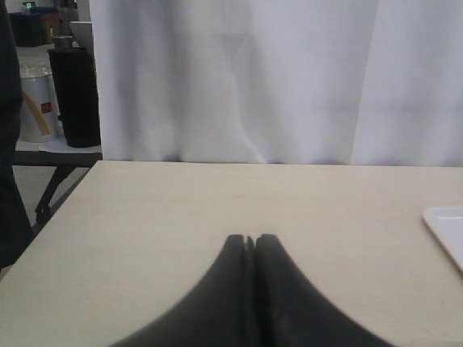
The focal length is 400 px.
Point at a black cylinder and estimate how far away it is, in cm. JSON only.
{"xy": [73, 66], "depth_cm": 75.7}
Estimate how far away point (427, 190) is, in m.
0.642
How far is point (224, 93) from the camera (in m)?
0.630
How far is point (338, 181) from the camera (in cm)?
65.7
